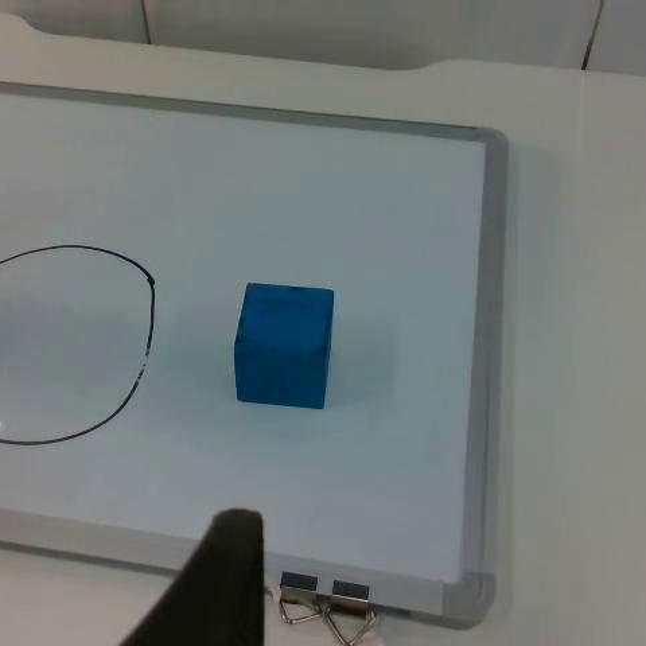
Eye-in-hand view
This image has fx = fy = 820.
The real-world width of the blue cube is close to 2.0 inches.
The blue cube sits 17.5 inches from the camera.
